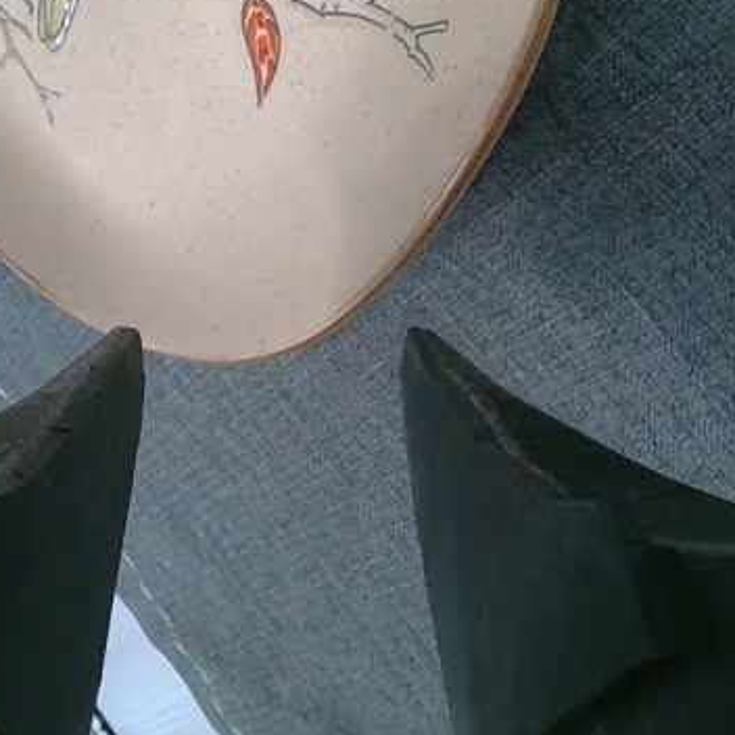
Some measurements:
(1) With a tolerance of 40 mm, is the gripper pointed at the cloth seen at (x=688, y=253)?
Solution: Nope.
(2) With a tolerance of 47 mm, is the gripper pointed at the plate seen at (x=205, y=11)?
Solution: Yep.
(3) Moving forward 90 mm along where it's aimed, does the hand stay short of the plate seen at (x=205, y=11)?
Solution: Nope.
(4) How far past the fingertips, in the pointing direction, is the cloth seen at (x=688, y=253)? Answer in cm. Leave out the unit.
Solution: 0.7
